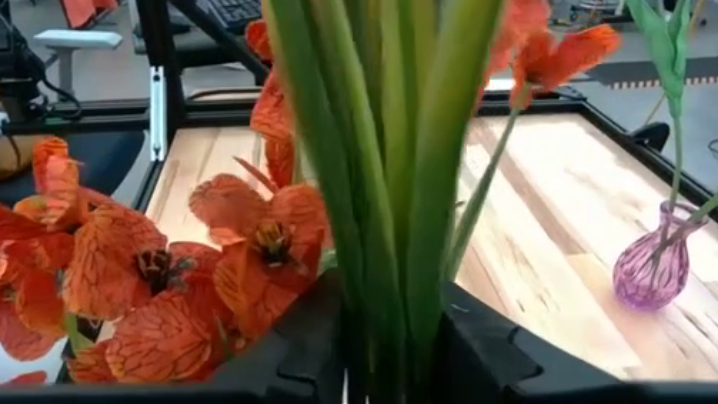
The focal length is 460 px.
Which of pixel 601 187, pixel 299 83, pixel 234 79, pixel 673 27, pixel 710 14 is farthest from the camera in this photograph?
pixel 710 14

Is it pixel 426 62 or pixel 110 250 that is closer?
pixel 426 62

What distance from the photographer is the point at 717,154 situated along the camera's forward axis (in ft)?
9.019

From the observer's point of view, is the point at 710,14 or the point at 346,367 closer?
the point at 346,367

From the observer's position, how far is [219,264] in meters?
0.111

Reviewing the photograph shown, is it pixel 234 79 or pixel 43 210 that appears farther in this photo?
pixel 234 79

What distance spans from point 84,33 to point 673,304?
1662mm

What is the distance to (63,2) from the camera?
3673 millimetres

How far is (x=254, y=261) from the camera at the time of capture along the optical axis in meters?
0.110

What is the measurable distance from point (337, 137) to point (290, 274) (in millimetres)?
45

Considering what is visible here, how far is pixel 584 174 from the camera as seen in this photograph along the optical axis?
696 millimetres

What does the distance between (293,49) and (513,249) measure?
1.700ft

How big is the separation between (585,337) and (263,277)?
427mm

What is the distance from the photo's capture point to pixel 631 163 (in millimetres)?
728

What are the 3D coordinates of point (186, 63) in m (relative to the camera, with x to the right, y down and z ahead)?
(-0.389, -0.310, 1.014)

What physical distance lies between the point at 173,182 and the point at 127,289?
568 millimetres

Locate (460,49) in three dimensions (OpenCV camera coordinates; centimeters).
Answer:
(1.6, -2.4, 7.3)

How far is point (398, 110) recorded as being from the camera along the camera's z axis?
79 mm

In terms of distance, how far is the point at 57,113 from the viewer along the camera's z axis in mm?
769

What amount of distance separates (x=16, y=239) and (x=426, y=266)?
0.376ft

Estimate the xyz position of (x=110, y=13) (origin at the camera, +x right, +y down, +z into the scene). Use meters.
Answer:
(-2.384, -1.806, 4.280)

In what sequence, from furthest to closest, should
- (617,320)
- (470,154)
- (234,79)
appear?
(234,79) → (470,154) → (617,320)

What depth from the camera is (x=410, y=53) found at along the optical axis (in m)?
0.077
